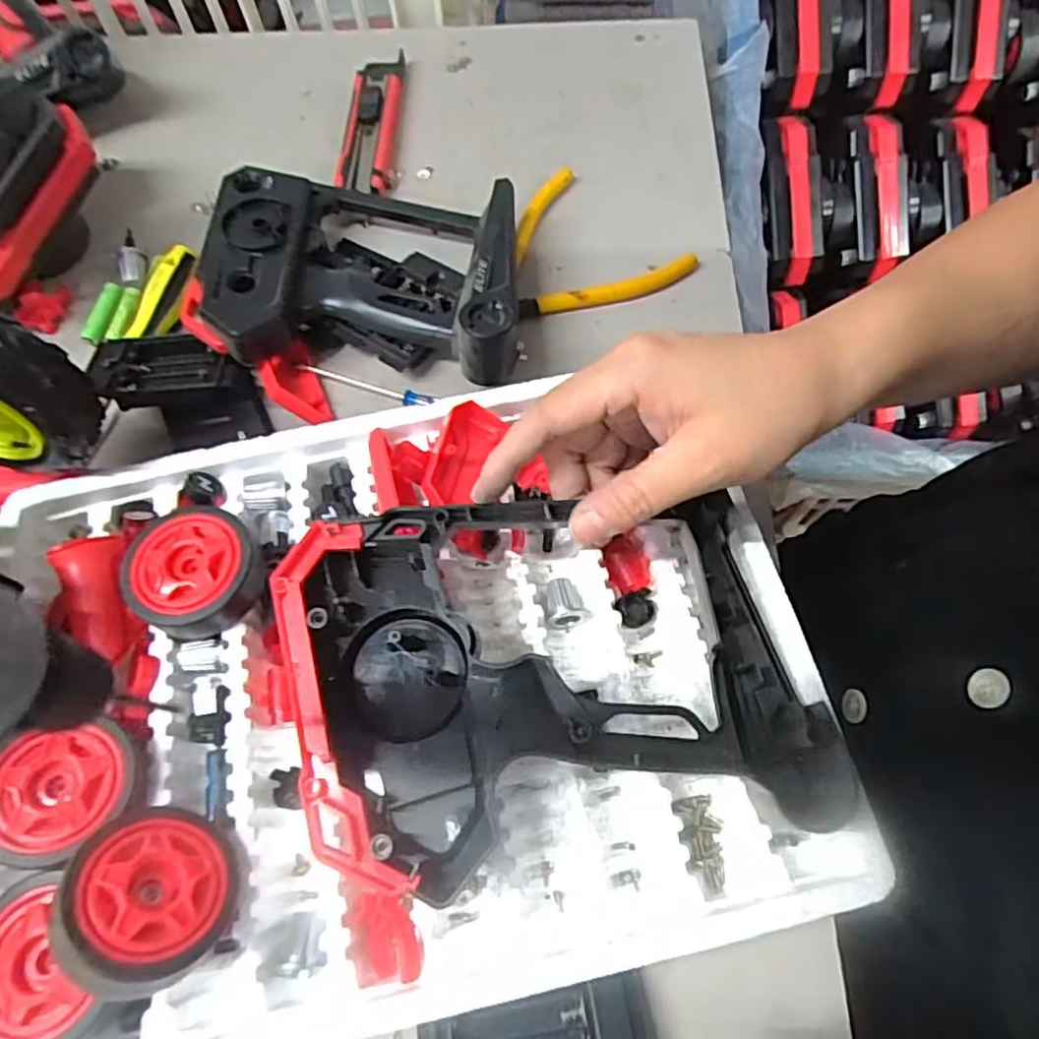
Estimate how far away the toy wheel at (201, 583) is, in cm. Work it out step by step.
Opposite edges: (119, 576), (266, 576)
True span across the view ≈ 6.7 cm
Span in the image = 266 - 119 = 147 px
Focal length ≈ 670 px
Distance = focal length × true span / span in the image = 670 × 6.7 / 147 = 30.5 cm
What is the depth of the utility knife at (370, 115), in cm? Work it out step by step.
Opposite edges: (399, 51), (375, 193)
True span across the view ≈ 10.3 cm
Span in the image = √((399 - 375)² + (193 - 51)²) = 144 px
Distance = focal length × true span / span in the image = 670 × 10.3 / 144 = 47.9 cm
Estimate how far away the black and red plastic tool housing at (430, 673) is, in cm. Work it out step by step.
Opposite edges: (289, 717), (835, 717)
True span across the view ≈ 21.8 cm
Span in the image = 835 - 289 = 546 px
Distance = focal length × true span / span in the image = 670 × 21.8 / 546 = 26.8 cm
